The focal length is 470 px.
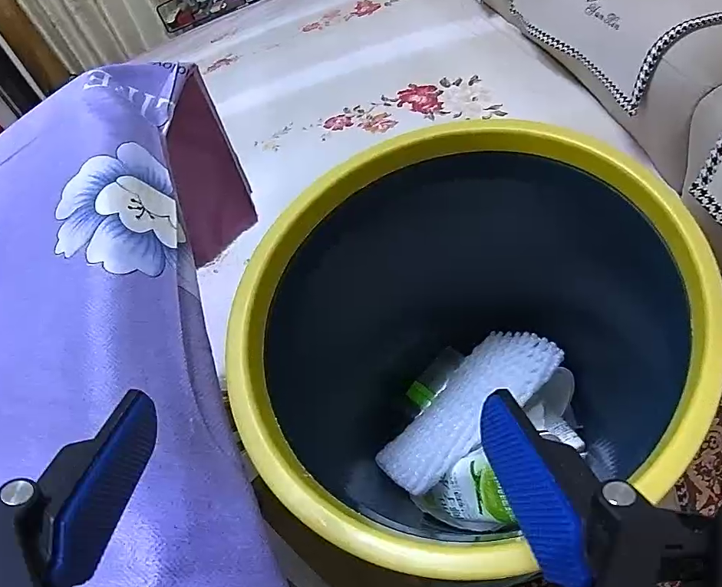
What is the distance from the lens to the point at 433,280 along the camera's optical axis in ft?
1.082

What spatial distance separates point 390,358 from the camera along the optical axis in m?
0.368

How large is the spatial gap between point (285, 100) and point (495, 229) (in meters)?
1.137

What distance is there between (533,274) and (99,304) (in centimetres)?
26.6

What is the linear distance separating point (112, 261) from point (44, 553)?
7.29 inches

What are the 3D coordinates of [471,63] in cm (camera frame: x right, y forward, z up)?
(30.5, 112.7, 60.5)

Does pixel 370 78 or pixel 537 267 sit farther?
pixel 370 78

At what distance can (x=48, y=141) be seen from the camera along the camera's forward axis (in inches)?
12.26

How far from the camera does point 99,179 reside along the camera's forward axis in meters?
0.260

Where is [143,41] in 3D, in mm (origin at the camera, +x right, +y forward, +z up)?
(-1263, 2285, 1489)

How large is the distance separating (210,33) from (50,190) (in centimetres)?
201.1

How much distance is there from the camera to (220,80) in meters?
1.487

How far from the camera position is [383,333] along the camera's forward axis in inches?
13.45

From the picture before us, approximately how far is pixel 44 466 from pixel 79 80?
0.356 meters

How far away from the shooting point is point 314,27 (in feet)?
5.016

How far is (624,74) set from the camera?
0.694m

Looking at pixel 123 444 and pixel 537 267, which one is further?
pixel 537 267

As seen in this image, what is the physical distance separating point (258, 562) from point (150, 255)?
0.536ft

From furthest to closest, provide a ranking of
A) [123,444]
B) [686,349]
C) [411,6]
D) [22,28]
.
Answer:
[22,28]
[411,6]
[686,349]
[123,444]

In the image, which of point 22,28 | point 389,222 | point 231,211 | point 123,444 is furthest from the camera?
point 22,28

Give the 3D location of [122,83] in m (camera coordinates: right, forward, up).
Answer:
(-0.222, 0.371, 0.198)

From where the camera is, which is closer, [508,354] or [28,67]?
[508,354]

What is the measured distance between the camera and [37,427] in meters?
0.167
